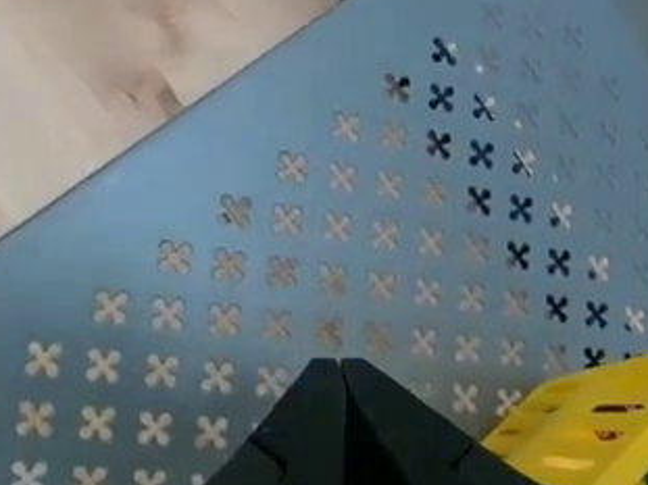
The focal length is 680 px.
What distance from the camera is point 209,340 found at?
13.5cm

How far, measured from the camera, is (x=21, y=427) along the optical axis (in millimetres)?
121

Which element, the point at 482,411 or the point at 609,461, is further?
the point at 482,411

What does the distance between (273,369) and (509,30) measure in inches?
3.93

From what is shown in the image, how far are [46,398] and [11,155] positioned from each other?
0.584ft

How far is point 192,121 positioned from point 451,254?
0.065m

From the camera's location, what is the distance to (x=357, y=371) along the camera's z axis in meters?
0.098

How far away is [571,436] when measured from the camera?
0.128 metres

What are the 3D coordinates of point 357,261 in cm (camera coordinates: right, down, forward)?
(0.7, 0.4, 14.8)

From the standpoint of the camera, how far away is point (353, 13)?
0.511ft

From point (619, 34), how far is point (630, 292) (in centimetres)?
6.6

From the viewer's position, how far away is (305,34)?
152 mm

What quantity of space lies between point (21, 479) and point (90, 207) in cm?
5.3

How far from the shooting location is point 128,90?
0.290m

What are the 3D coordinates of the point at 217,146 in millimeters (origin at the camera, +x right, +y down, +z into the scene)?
(-23, -20, 141)

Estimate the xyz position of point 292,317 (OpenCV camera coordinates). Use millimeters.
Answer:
(-7, 16, 142)

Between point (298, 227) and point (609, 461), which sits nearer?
point (609, 461)

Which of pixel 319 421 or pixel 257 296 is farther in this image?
pixel 257 296

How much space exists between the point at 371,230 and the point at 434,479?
89 mm

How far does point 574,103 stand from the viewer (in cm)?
17.2

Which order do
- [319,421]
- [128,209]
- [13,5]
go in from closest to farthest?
[319,421] → [128,209] → [13,5]

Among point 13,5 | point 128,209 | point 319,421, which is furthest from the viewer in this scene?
point 13,5

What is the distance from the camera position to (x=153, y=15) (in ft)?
0.977
